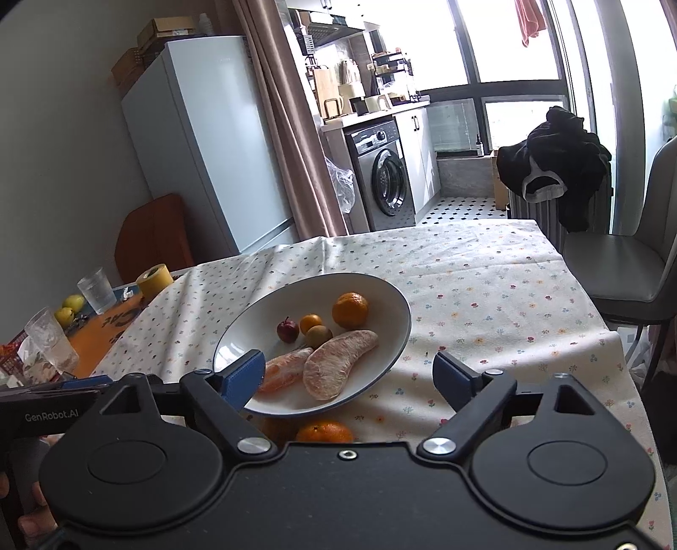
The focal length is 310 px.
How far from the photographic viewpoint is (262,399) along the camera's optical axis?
0.897 ft

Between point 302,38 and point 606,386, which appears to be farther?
point 302,38

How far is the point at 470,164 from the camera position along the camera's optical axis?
2441mm

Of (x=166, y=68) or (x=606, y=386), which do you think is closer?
(x=606, y=386)

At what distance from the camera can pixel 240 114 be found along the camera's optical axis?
1.047 m

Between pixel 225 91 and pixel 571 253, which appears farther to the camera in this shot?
pixel 225 91

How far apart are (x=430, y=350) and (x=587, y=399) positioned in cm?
22.9

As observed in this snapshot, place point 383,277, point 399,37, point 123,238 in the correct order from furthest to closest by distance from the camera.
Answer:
point 399,37 > point 123,238 > point 383,277

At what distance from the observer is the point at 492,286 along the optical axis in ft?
1.127

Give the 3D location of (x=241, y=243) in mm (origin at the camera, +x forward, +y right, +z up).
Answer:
(1124, -390, 133)

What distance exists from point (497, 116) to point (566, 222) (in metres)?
1.803

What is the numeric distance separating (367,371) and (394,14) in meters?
3.062

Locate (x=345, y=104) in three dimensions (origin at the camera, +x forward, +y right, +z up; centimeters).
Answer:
(183.7, -1.3, 113.4)

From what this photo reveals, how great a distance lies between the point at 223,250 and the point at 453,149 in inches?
90.90

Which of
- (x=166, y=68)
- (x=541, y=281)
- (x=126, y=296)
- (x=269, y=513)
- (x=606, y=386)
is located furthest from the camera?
(x=166, y=68)

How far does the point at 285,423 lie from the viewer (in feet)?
0.781

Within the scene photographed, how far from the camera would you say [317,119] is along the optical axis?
1.334m

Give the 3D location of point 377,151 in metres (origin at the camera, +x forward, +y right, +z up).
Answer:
(1.789, 0.184, 0.765)

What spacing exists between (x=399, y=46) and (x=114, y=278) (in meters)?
2.820

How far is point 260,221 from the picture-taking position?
47.00 inches

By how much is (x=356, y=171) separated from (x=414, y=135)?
2.873 ft

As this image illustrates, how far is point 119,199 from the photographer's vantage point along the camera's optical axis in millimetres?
1127

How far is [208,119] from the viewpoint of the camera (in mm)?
935
